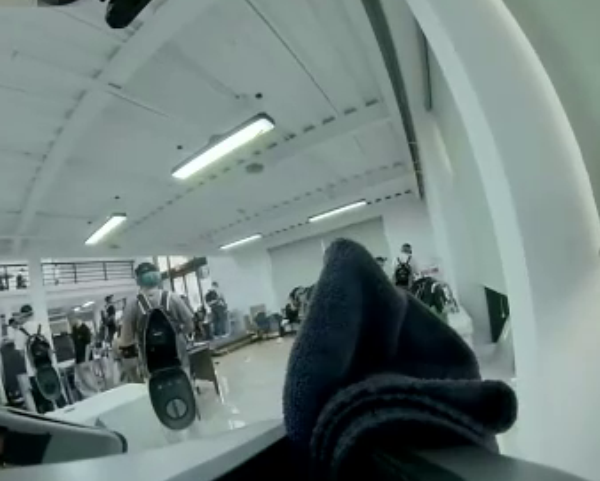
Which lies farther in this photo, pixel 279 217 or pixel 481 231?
pixel 279 217

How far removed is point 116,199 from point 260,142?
83.34 inches

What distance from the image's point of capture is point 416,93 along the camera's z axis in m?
2.07

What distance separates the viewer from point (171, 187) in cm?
350.0

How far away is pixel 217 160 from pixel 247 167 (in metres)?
0.52

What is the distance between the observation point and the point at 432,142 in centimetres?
218.1

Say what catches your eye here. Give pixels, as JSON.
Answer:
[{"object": "cloth", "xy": [370, 370]}]

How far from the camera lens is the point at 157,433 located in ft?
6.15

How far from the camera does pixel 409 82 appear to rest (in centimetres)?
195.3

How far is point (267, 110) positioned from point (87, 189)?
233.4 centimetres

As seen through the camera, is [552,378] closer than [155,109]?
Yes

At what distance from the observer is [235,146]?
2.38 metres

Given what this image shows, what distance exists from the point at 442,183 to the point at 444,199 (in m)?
0.14

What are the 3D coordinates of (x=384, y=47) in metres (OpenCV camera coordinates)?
(0.621, -1.546, 1.862)

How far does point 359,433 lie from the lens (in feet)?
0.20

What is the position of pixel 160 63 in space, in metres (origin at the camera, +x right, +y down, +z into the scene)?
(-0.989, -1.283, 1.677)

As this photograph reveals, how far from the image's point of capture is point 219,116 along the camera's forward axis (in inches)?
95.83

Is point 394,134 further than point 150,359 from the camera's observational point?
Yes
